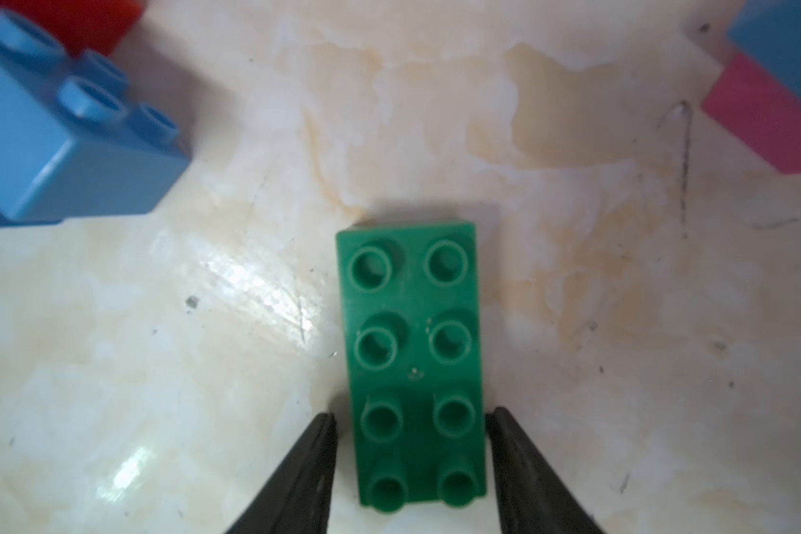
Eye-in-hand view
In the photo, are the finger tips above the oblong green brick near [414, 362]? No.
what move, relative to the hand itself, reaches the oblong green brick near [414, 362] Left by 0.0 inches, up by 1.2 inches, back by 0.2 inches.
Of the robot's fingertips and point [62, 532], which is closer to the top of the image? The robot's fingertips.
